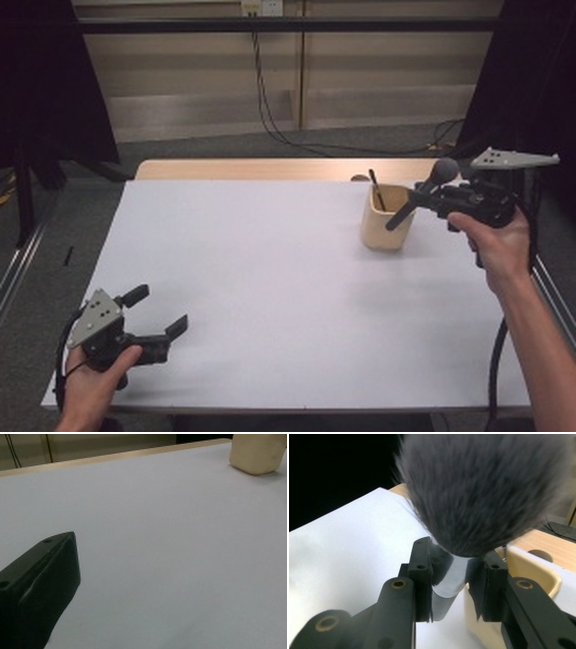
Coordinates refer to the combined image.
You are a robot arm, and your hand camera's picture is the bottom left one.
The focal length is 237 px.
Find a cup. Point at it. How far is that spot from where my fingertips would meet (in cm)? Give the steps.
Where the fingertips would meet: at (184, 541), depth: about 11.4 cm
Cup: at (261, 440), depth: about 40.8 cm
Ahead = object depth - fingertip depth = 40.8 - 11.4 = 29.4 cm
Right of the fingertips: about 15.9 cm
Down from the fingertips: about -15.6 cm
Straight-line distance = sqrt(ahead^2 + right^2 + down^2) = sqrt(29.4^2 + 15.9^2 + (-15.6)^2) = 36.9 cm
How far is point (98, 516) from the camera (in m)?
0.294
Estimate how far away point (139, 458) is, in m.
0.486
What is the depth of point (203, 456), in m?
0.526
